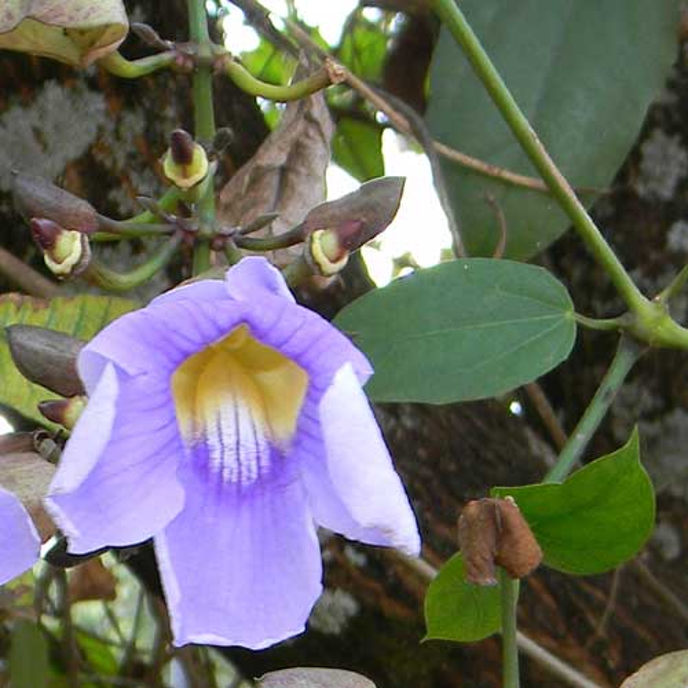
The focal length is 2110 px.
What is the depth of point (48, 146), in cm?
55.3
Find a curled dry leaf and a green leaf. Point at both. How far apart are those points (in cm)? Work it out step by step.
Curled dry leaf: pixel (282, 174), depth ≈ 49.1 cm
Green leaf: pixel (461, 330), depth ≈ 48.5 cm
Difference across the image ≈ 5.5 cm
Depth difference = 49.1 − 48.5 = 0.6 cm
Distance = √(difference across the image² + depth difference²) = √(5.5² + 0.6²) = 5.5 cm
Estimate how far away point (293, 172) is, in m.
0.491
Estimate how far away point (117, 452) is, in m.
0.398
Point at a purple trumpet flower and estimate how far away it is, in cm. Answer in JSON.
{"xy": [229, 453], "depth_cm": 42.3}
